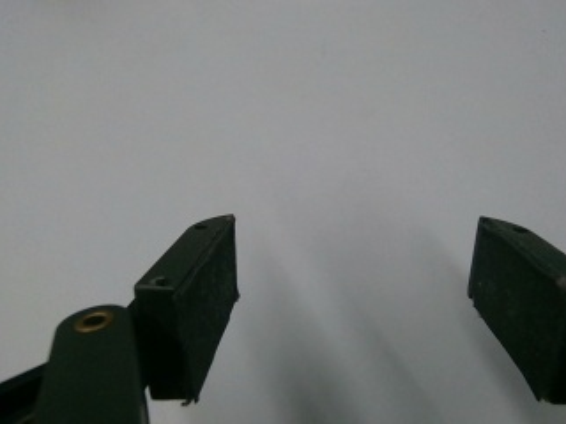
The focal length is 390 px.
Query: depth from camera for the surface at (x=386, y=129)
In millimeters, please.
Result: The depth is 188 mm.
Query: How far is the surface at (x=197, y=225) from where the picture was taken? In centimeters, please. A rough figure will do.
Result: Around 9 cm.
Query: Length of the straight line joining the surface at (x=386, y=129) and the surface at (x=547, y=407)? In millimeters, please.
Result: Straight line: 131 mm.
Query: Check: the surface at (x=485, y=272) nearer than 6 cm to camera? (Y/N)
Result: N
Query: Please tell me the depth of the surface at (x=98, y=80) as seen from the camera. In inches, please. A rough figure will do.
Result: 9 in, roughly.
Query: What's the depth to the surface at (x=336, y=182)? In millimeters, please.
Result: Its depth is about 171 mm.
